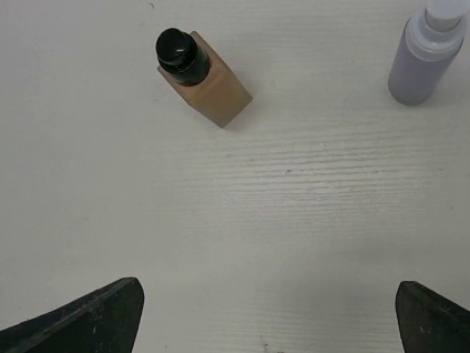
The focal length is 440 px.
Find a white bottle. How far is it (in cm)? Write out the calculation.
Pixel: (428, 49)
Opposite edges: (402, 34), (458, 52)
Size in pixels = sqrt((458 - 402)**2 + (52 - 34)**2) = 59 px
True size ~ 2.9 cm
Distance = focal length * true size / size in pixels = 440 * 2.9 / 59 = 21.6 cm
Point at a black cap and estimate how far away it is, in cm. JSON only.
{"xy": [181, 54], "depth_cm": 21.2}
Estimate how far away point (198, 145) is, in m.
0.309
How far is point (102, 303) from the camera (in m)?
0.119
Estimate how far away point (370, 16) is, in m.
0.289
